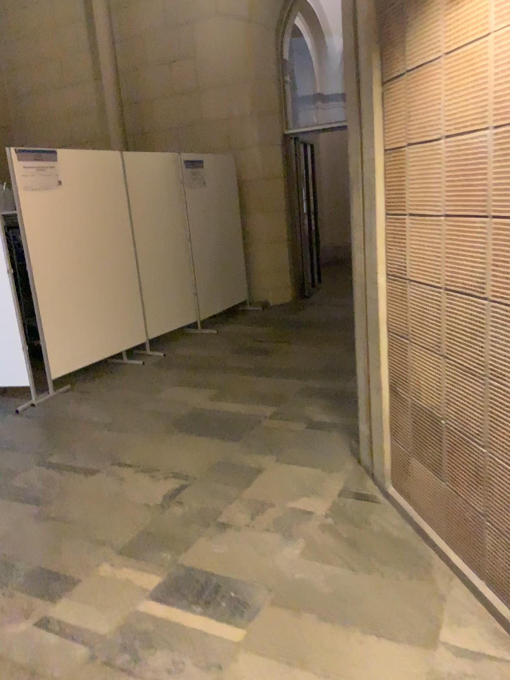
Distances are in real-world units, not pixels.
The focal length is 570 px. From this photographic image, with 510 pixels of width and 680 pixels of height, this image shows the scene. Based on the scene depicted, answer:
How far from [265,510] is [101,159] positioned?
3.59 metres

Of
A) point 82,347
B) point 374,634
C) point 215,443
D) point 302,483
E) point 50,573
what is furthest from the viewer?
point 82,347

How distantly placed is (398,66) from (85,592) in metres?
2.34

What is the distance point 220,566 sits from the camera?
2.30m

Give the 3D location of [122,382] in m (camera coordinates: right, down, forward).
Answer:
(-1.11, 0.42, 4.77)

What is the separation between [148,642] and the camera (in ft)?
6.30

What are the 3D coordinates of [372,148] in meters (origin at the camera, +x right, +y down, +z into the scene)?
(0.50, -0.78, 2.41)

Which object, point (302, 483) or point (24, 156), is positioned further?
point (24, 156)

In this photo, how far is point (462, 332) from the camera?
1.92 meters

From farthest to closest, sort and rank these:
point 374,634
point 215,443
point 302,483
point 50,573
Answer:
point 215,443 → point 302,483 → point 50,573 → point 374,634

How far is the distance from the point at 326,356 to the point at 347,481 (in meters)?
2.18

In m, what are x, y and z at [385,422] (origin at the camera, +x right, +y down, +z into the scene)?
(0.61, 0.42, 2.64)

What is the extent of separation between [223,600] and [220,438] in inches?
57.5

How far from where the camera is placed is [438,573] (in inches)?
83.7

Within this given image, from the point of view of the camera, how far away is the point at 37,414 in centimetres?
424

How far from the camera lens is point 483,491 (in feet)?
6.27

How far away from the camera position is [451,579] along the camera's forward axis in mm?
2092

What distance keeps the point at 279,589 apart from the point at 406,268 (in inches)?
52.7

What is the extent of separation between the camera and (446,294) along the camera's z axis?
1.98m

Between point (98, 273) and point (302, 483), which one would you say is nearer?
point (302, 483)

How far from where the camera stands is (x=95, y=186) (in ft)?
16.3

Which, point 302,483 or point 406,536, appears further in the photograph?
point 302,483

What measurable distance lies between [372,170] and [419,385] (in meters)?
0.94
